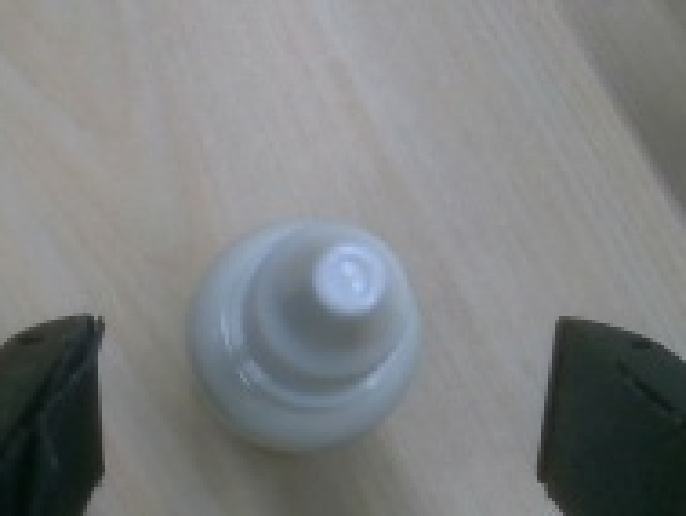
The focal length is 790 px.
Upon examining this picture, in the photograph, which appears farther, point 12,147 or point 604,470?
point 12,147

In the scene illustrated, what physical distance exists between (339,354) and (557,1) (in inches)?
3.61

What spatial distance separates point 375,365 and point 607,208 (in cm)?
6.0

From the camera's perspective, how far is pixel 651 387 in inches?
3.29

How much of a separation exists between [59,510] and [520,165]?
0.117m

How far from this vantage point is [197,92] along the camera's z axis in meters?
0.158

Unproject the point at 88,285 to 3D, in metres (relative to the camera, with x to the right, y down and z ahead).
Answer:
(-0.049, 0.005, 0.146)

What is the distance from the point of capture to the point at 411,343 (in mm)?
148

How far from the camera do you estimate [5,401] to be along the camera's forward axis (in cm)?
7.3

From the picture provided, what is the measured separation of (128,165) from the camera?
0.152 meters

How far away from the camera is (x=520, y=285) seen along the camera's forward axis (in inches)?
6.27

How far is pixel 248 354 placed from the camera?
0.452 feet

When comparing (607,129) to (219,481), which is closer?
(219,481)

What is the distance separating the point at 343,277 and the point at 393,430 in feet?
0.126

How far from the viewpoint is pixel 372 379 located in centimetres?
14.2

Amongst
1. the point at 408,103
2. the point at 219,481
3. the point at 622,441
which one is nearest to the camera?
the point at 622,441

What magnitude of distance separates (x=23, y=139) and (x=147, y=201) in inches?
1.07

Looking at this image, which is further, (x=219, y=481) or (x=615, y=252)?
(x=615, y=252)

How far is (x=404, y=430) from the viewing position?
15.0 cm

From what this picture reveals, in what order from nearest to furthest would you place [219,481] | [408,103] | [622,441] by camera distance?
[622,441] → [219,481] → [408,103]

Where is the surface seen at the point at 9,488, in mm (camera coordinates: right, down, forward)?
(-29, 20, 64)

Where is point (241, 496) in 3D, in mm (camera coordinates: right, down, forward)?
(-19, 44, 142)
